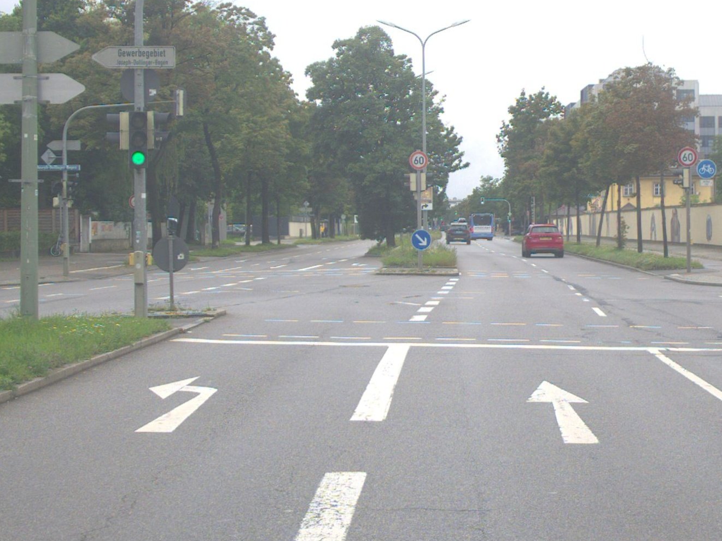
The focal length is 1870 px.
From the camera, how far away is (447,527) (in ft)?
30.9

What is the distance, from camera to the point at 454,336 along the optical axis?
2503 cm

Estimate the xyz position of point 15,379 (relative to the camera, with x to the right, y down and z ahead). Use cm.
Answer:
(-289, 91, 1575)

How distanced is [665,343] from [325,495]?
46.2 ft

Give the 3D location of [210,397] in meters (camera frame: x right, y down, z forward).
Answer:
(-1.30, 1.09, 16.28)

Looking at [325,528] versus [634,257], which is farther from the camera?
[634,257]

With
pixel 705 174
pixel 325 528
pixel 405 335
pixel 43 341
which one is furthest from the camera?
pixel 705 174

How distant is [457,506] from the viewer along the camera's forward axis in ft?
33.5

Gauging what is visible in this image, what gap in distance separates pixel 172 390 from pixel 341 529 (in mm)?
7648

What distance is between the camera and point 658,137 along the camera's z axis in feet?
204

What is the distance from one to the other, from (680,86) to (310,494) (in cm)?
5365

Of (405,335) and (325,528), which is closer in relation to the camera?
(325,528)

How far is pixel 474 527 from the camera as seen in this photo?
30.8 feet

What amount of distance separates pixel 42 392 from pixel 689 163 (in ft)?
184

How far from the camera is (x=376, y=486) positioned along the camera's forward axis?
35.4 ft

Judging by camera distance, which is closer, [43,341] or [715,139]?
[43,341]

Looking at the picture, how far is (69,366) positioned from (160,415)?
3.27 m

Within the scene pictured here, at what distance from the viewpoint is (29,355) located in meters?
17.1

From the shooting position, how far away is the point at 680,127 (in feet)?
207

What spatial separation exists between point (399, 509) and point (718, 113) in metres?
53.8

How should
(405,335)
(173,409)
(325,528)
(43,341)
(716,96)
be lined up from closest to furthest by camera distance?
(325,528) → (173,409) → (43,341) → (405,335) → (716,96)

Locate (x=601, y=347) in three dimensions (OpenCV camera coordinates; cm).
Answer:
(298, 95, 2308)

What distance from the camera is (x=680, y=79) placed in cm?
6308
